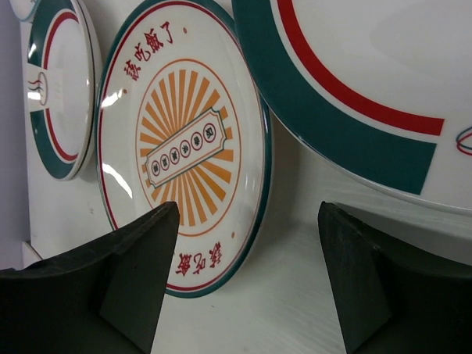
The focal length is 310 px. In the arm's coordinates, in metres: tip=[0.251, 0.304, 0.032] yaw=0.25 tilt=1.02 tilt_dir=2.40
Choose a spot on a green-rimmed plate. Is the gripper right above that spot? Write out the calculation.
Green-rimmed plate: at (183, 137)
Spot straight below the gripper: (257, 207)
Offset right in the picture ≈ -0.083 m
Offset up in the picture ≈ 0.038 m
Picture right, in the arm's axes = (cos(yaw), sin(yaw)) = (cos(0.25), sin(0.25)) = (0.969, 0.247)
Picture up, in the arm's axes = (-sin(yaw), cos(yaw)) = (-0.247, 0.969)
Move = offset right * picture right + offset up * picture up = -0.083 * (0.969, 0.247) + 0.038 * (-0.247, 0.969) = (-0.090, 0.016) m
New position = tip + move = (0.251, 0.304) + (-0.090, 0.016) = (0.161, 0.320) m
Distance to move = sqrt((-0.090)^2 + 0.016^2) = 0.091 m
Lined up (within 0.02 m)? 0.091 >= 0.02, so no
